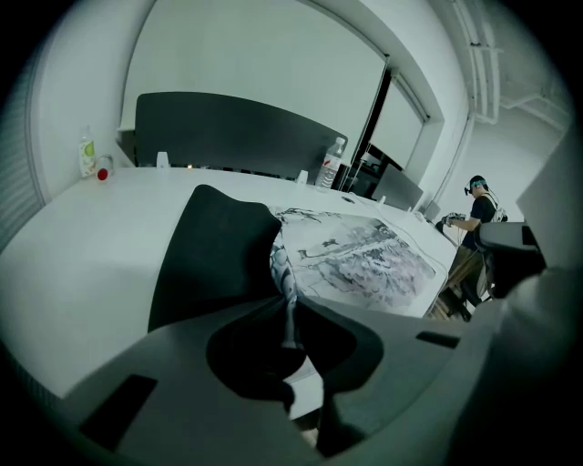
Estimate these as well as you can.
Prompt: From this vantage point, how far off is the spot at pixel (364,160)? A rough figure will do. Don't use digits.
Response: ninety-five centimetres

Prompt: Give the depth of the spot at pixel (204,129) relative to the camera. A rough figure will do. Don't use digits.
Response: thirty-three centimetres

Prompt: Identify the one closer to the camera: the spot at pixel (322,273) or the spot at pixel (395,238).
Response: the spot at pixel (322,273)

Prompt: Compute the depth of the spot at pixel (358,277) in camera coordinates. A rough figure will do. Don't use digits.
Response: twenty centimetres

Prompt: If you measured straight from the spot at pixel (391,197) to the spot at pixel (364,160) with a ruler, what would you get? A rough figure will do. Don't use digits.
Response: thirty-six centimetres

